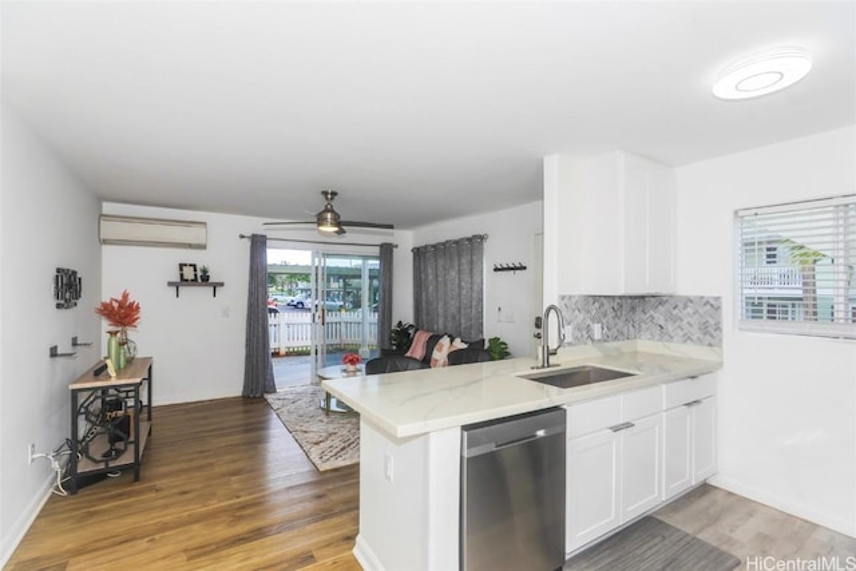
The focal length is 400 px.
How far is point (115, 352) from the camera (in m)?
3.15
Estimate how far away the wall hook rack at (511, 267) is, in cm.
480.3
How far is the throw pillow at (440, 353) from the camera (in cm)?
491.8
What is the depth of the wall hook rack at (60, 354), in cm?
282.0
